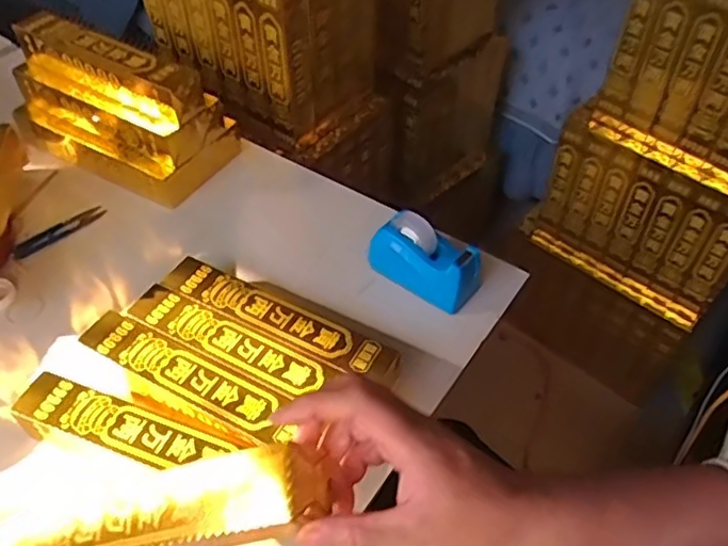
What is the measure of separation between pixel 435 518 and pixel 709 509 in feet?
0.559

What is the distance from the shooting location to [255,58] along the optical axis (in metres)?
0.822

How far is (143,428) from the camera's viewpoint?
502 millimetres

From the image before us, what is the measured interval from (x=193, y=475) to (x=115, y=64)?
46.4cm

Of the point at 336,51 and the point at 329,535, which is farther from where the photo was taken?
the point at 336,51

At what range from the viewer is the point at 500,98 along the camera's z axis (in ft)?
4.123

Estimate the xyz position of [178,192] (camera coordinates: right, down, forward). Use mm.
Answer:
(-205, -88, 728)

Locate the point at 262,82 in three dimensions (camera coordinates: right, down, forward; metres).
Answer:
(-0.128, -0.242, 0.843)

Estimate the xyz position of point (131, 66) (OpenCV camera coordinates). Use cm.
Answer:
(-24.5, -21.7, 70.7)

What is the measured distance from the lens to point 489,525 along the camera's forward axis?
1.108ft

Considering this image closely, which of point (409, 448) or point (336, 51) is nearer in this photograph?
point (409, 448)

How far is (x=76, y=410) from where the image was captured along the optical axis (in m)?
0.514

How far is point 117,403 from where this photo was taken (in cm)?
51.7

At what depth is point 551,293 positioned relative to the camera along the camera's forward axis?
1.159 meters

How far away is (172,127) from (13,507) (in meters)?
0.406

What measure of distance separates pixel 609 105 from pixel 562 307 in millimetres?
381

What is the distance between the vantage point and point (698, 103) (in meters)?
0.839

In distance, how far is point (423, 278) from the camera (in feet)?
2.109

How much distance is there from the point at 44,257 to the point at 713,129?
83.6 cm

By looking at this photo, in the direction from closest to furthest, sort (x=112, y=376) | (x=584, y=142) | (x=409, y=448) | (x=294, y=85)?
(x=409, y=448) < (x=112, y=376) < (x=294, y=85) < (x=584, y=142)

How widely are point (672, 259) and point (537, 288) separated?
0.263 m

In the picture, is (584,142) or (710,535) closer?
(710,535)

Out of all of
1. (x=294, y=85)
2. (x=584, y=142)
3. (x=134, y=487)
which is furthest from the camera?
(x=584, y=142)
